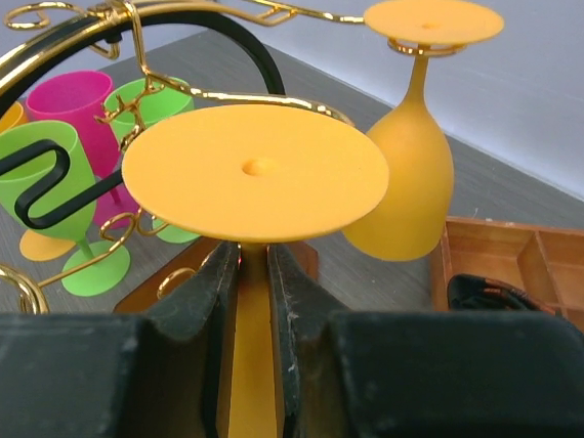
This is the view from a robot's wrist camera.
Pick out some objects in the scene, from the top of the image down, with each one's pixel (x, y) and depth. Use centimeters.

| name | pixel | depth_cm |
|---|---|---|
| magenta plastic goblet | [77, 98] | 43.2 |
| green plastic goblet | [159, 105] | 40.3 |
| black object | [465, 292] | 31.8 |

